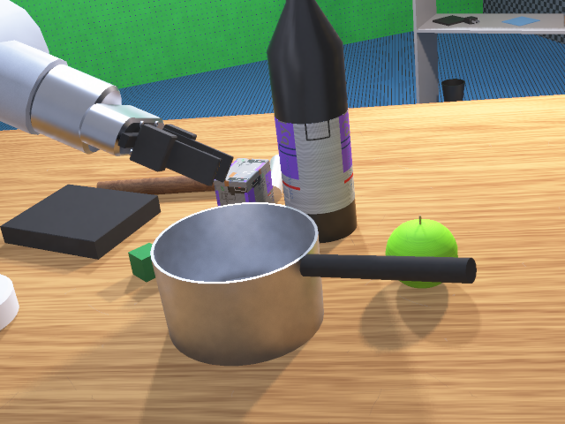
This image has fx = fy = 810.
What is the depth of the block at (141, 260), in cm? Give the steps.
Actual span ~ 4.0 cm
Edges: (140, 246), (143, 280)
Span in the image = sqrt((143 - 140)**2 + (280 - 246)**2) = 34 px
Depth = focal length * actual span / span in the image = 810 * 4.0 / 34 = 95.3 cm
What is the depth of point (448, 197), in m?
1.062
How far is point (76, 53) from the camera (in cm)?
426.8
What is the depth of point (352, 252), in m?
0.959
